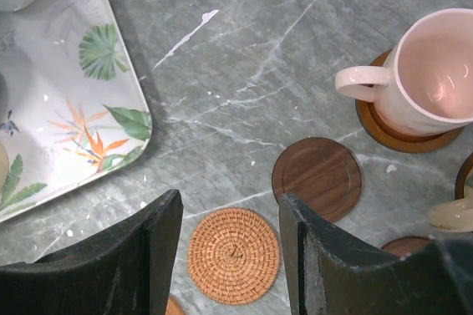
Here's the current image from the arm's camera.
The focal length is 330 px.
how far forward along the approach axis is the dark brown coaster near 399,142 relative to the finger tips
Answer in mm. No need to be exact.
Answer:
Approximately 136 mm
How far must I push the gripper forward so the fingertips line up with the dark round wooden coaster near 315,168? Answer in mm. No need to be exact.
Answer:
Approximately 124 mm
Can you confirm the dark round wooden coaster near 315,168 lies to the right of the end effector? Write 1 for yes and 0 for no.
Answer:
1
What's the left-right separation from the fingertips to the dark brown coaster near 399,142? Answer in mm. No need to be exact.
Answer:
Right by 157 mm
